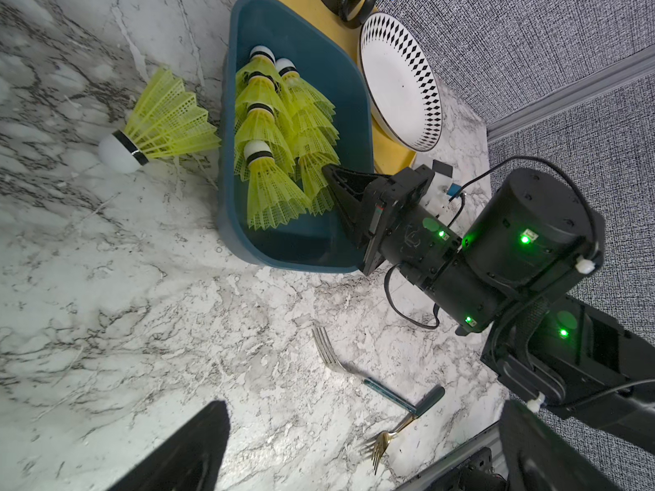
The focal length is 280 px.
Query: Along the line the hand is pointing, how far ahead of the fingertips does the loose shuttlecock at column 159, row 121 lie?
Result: approx. 6.6 in
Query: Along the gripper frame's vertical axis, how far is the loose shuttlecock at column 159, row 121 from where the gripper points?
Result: 3.1 in up
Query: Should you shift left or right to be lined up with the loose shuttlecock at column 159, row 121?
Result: left
